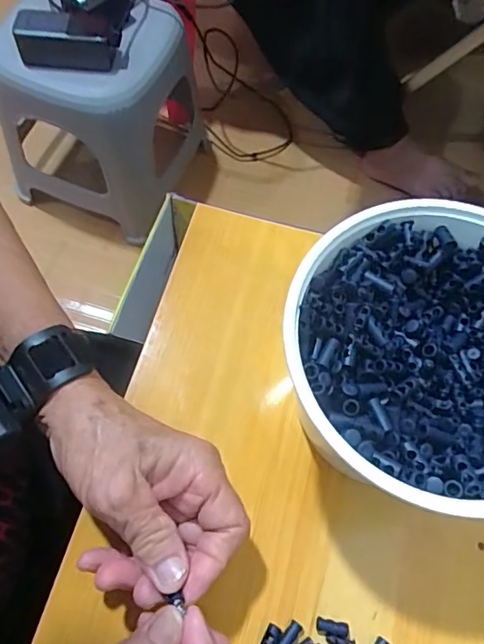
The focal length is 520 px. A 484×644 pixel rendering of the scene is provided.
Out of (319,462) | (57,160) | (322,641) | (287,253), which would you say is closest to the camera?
(322,641)

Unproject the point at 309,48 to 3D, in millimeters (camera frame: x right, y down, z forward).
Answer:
(117, -477, 925)

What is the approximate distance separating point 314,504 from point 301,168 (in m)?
0.885

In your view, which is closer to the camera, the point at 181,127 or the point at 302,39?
the point at 302,39

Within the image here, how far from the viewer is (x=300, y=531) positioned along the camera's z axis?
0.329m

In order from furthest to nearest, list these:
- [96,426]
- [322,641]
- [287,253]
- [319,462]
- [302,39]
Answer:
1. [302,39]
2. [287,253]
3. [319,462]
4. [322,641]
5. [96,426]

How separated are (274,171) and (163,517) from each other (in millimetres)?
938

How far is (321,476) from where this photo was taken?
13.52 inches

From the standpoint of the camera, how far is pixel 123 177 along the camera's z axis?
868 millimetres

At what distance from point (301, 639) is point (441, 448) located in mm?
146

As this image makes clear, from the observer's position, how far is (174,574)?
0.852ft

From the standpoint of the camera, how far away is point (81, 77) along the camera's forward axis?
76.9 centimetres

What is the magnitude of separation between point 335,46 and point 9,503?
0.873 metres

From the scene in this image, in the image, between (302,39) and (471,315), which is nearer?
(471,315)

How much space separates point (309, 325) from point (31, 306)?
0.568 feet

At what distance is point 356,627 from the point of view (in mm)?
304

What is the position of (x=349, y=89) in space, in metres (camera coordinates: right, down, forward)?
(0.185, -0.401, 0.915)

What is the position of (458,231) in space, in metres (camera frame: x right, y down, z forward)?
(0.125, -0.052, 0.307)

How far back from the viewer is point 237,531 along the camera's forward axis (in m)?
0.274

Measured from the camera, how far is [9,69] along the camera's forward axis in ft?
2.498

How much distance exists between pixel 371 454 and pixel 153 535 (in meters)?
0.118

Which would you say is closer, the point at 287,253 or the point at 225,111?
the point at 287,253

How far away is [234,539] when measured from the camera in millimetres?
272
